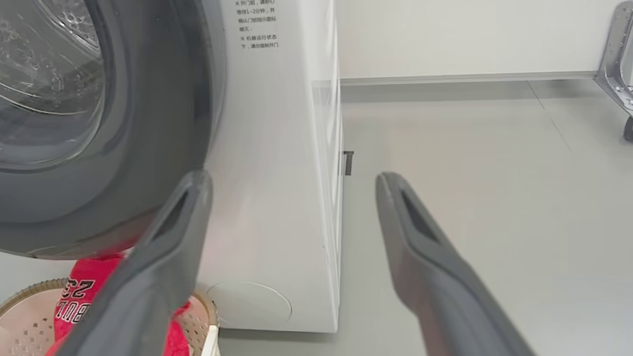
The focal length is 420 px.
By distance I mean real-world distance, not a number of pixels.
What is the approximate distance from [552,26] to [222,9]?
81.0 centimetres

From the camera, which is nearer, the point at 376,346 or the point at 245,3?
the point at 245,3

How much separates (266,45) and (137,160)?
13.4cm

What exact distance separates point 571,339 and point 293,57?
0.488 m

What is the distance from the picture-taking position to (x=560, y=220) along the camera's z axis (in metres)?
0.690

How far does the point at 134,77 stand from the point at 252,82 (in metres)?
0.083

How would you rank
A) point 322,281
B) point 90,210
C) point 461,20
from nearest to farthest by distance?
1. point 90,210
2. point 322,281
3. point 461,20

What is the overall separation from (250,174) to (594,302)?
48.8cm

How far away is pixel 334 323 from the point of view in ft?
1.679

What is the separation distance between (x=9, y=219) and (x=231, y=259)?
8.25 inches

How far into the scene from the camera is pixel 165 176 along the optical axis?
32.5 cm

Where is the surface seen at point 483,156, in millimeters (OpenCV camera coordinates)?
(304, -40, 815)

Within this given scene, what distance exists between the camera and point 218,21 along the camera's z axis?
279 mm

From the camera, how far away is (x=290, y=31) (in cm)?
27.9

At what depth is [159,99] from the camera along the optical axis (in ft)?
0.926

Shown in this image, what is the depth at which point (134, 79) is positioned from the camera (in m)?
0.273

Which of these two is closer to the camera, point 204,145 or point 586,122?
point 204,145

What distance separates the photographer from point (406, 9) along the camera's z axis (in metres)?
0.840

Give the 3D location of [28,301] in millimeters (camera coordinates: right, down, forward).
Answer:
(-325, 141, 455)

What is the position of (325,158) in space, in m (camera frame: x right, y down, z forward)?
(0.007, -0.019, 0.414)

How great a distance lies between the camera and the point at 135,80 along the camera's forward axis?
27.3cm

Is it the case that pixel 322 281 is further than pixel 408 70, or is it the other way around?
pixel 408 70

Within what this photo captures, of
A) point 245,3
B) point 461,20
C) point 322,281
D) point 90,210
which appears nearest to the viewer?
point 245,3
